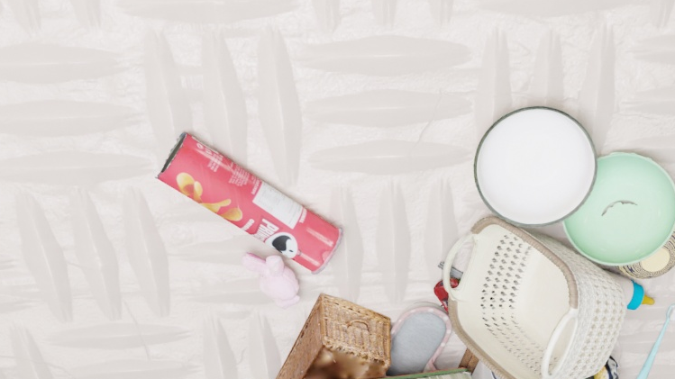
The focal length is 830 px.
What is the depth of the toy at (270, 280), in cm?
112.5
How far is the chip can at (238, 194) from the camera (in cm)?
105.6
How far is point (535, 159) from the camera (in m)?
1.016
